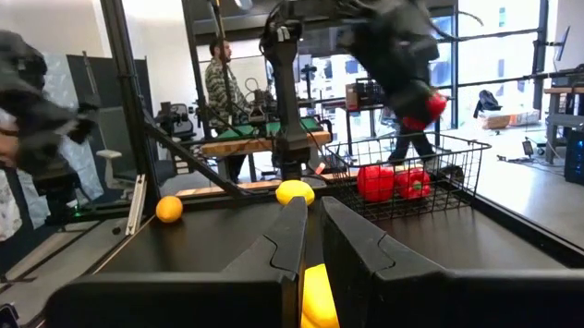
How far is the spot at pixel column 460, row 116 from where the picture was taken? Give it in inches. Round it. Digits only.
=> 157
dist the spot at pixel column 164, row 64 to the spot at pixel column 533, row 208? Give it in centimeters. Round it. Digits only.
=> 386
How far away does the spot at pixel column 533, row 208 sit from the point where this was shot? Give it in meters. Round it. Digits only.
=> 2.26
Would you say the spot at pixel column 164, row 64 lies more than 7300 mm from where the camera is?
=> Nope
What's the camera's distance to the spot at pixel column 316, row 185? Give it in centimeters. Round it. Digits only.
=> 76
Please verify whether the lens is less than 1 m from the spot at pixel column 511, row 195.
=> Nope
